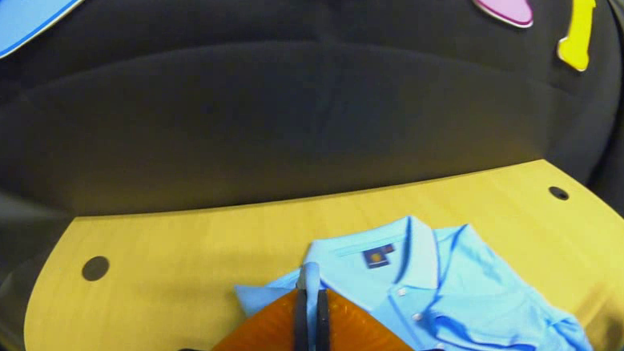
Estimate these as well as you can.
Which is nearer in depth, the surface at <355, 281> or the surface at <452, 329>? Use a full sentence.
Between the surface at <355, 281> and the surface at <452, 329>, the one more in the foreground is the surface at <452, 329>.

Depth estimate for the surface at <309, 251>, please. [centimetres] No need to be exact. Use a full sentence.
Seen from the camera, the surface at <309, 251> lies at a depth of 29 cm.

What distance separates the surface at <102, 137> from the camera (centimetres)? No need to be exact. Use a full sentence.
The camera sees the surface at <102, 137> at a depth of 21 cm.

